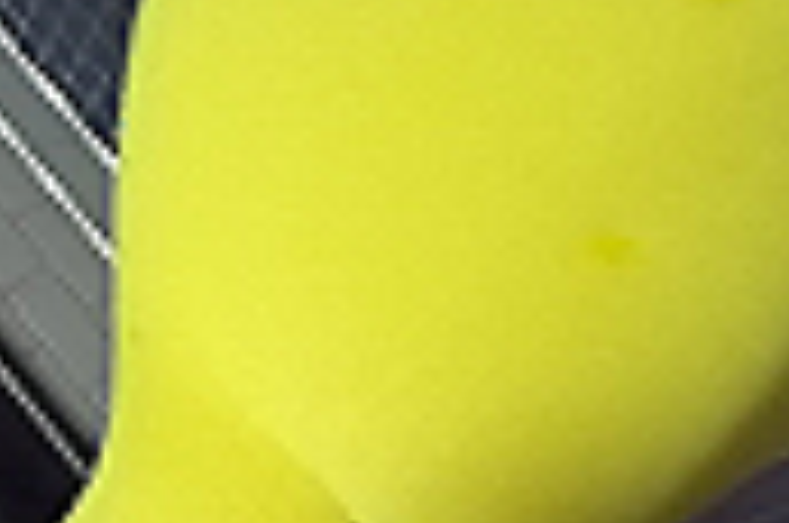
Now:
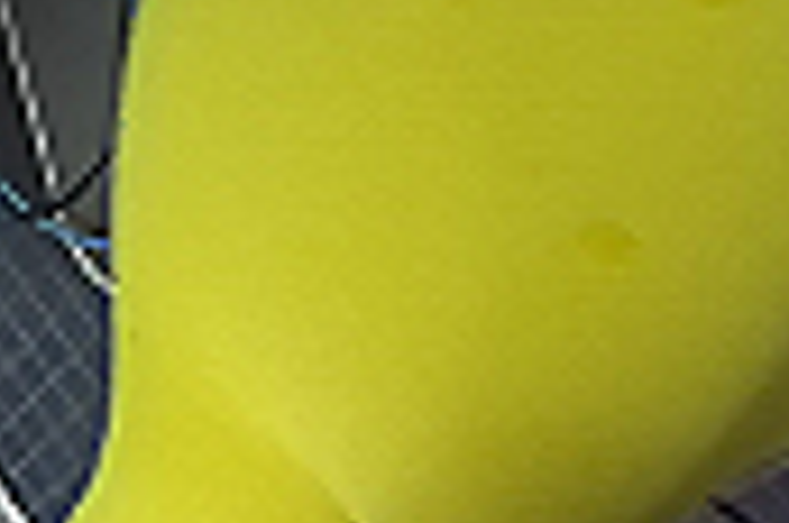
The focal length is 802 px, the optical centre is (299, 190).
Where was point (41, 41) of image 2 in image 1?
out of view
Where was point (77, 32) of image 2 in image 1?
out of view
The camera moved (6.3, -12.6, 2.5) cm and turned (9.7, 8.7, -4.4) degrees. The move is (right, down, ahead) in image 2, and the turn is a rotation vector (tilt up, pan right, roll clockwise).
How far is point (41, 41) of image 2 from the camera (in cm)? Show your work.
Match in image 1: out of view, so can't triangulate
Depth ≈ 48.0 cm
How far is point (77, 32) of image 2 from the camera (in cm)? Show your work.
Match in image 1: out of view, so can't triangulate
Depth ≈ 46.8 cm
